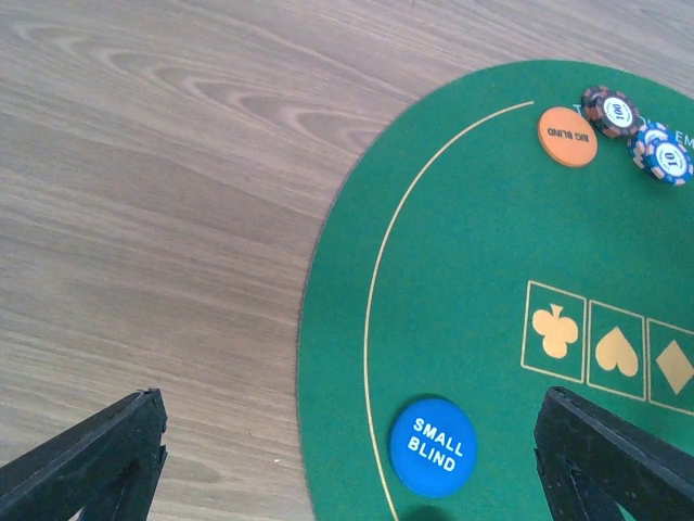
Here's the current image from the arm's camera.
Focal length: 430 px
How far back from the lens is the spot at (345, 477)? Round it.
21 centimetres

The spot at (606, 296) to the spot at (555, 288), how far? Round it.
4 centimetres

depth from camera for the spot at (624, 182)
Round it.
31 centimetres

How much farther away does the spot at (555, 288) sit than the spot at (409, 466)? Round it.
6 centimetres

